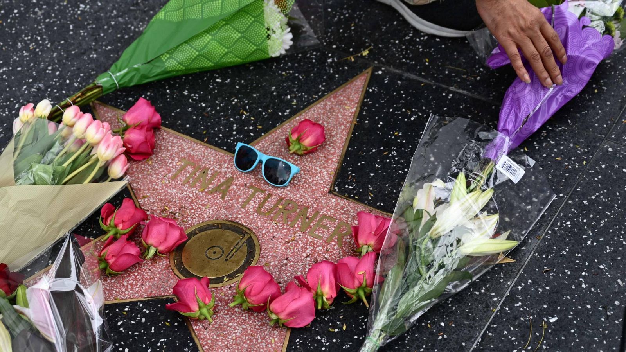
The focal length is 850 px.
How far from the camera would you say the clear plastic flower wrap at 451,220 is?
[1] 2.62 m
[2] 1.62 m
2
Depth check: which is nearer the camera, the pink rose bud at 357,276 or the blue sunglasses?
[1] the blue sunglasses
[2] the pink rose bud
2
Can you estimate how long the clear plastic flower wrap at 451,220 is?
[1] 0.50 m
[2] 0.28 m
1
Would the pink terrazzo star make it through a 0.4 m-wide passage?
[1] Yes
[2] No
2
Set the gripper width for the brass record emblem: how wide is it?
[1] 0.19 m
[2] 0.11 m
1
